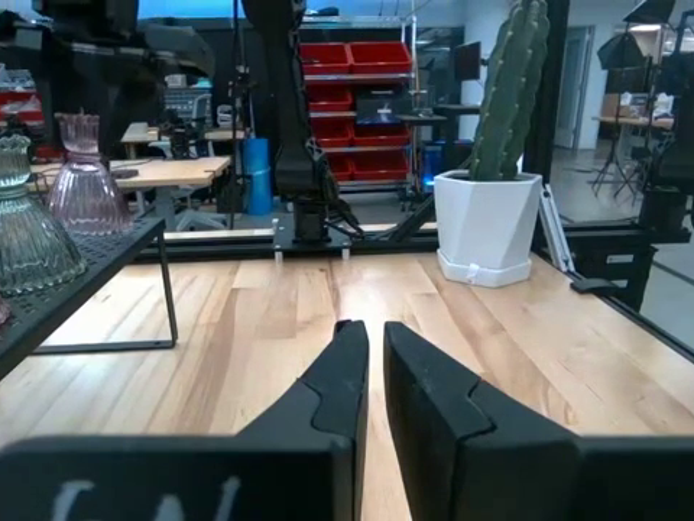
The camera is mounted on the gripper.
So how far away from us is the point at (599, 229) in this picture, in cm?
82 centimeters
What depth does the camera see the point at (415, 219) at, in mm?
783 millimeters
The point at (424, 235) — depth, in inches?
31 inches
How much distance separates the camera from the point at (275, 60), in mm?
625 millimeters
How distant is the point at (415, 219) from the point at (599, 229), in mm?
328 millimeters
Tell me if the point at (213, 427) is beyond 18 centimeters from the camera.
yes
